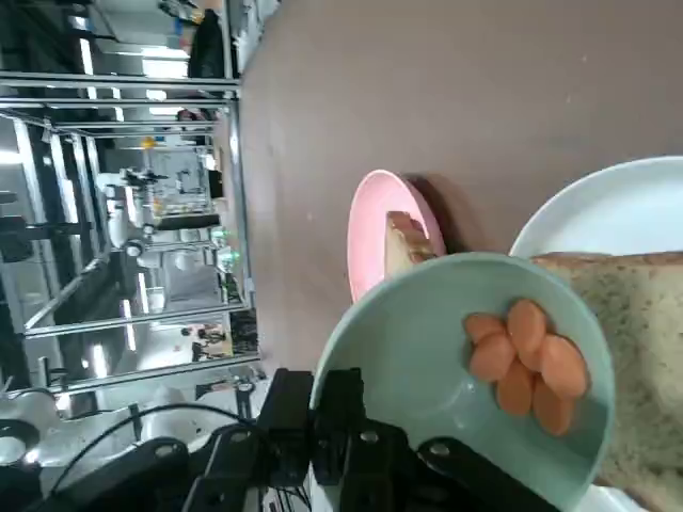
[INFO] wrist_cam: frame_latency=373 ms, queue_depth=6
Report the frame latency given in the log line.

The frame latency is 373 ms.

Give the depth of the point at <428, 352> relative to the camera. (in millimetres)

180 mm

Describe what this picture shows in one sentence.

A black robot gripper is at a green bowl of small orange-brown oval pieces on a brown tabletop, with bread on a white plate, a pink dish and a lab with metal frames nearby.

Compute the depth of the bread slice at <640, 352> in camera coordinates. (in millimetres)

168 mm

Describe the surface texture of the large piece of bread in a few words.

Speckled and porous, with a browned crust

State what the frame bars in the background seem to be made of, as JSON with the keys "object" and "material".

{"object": "frame bars", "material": "metal"}

